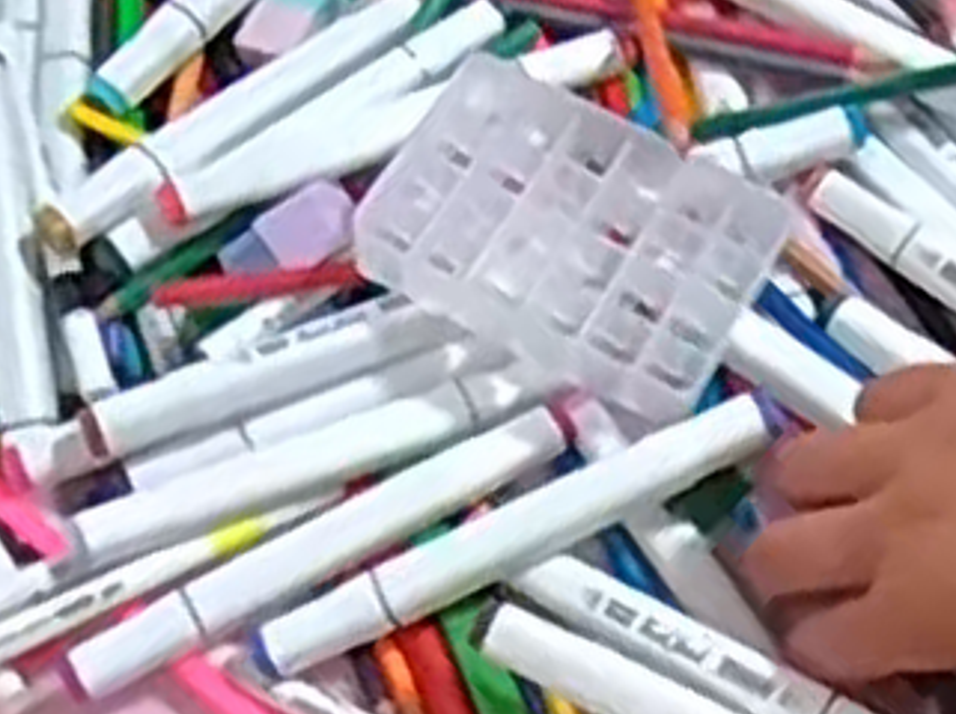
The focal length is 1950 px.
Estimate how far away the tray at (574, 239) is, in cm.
54.7
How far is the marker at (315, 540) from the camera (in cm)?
53.0
